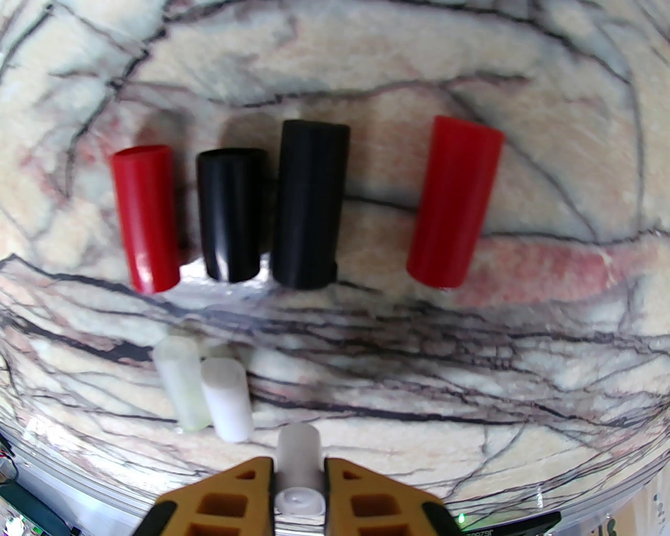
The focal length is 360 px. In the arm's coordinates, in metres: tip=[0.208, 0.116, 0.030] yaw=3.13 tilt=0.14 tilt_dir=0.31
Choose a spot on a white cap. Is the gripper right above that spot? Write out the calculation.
White cap: pixel (224, 377)
Spot straight below the gripper: (310, 446)
Gap right in the image ≈ -0.030 m
Gap up in the image ≈ 0.005 m
Image right, in the arm's axes = (cos(yaw), sin(yaw)) = (cos(3.13), sin(3.13)) = (-1.000, 0.012)
Image up, in the arm's axes = (-sin(yaw), cos(yaw)) = (-0.012, -1.000)
Move = gap right × image right + gap up × image up = -0.030 × (-1.000, 0.012) + 0.005 × (-0.012, -1.000) = (0.030, -0.005) m
Target = tip + move = (0.208, 0.116) + (0.030, -0.005) = (0.238, 0.111) m
Length of the move = √(0.030² + (-0.005)²) = 0.030 m
Lined up (within 0.02 m)? 0.030 ≥ 0.02, so no
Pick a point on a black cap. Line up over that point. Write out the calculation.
Black cap: pixel (231, 176)
Spot straight below the gripper: (310, 446)
Gap right in the image ≈ -0.020 m
Gap up in the image ≈ 0.068 m
Image right, in the arm's axes = (cos(yaw), sin(yaw)) = (cos(3.13), sin(3.13)) = (-1.000, 0.012)
Image up, in the arm's axes = (-sin(yaw), cos(yaw)) = (-0.012, -1.000)
Move = gap right × image right + gap up × image up = -0.020 × (-1.000, 0.012) + 0.068 × (-0.012, -1.000) = (0.019, -0.068) m
Target = tip + move = (0.208, 0.116) + (0.019, -0.068) = (0.227, 0.048) m
Length of the move = √(0.019² + (-0.068)²) = 0.071 m
Lined up before moving (within 0.02 m)? 0.071 ≥ 0.02, so no
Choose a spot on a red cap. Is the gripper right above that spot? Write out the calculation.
Red cap: pixel (466, 149)
Spot straight below the gripper: (310, 446)
Gap right in the image ≈ 0.029 m
Gap up in the image ≈ 0.077 m
Image right, in the arm's axes = (cos(yaw), sin(yaw)) = (cos(3.13), sin(3.13)) = (-1.000, 0.012)
Image up, in the arm's axes = (-sin(yaw), cos(yaw)) = (-0.012, -1.000)
Move = gap right × image right + gap up × image up = 0.029 × (-1.000, 0.012) + 0.077 × (-0.012, -1.000) = (-0.030, -0.077) m
Target = tip + move = (0.208, 0.116) + (-0.030, -0.077) = (0.178, 0.039) m
Length of the move = √((-0.030)² + (-0.077)²) = 0.083 m
Lined up (within 0.02 m)? 0.083 ≥ 0.02, so no
